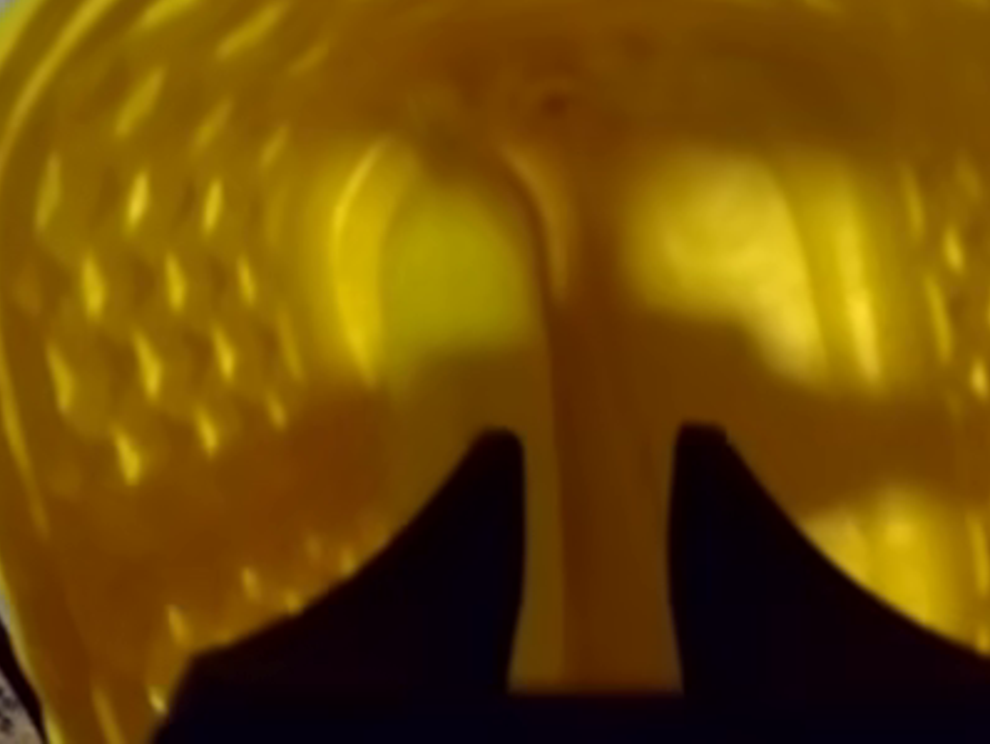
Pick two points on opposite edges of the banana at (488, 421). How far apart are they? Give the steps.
Real size ≈ 4.0 cm
Edge pixels: (384, 428), (555, 418)
Size in pixels = √((555 - 384)² + (428 - 418)²) = 171 px
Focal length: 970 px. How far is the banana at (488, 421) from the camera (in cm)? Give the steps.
Depth = focal length × real size / size in pixels = 970 × 4.0 / 171 = 22.7 cm
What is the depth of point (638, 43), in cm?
21.2
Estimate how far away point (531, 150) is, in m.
0.218
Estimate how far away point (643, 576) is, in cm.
21.9
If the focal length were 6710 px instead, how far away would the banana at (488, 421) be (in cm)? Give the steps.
Depth = focal length × real size / size in pixels = 6710 × 4.0 / 171 = 157.0 cm
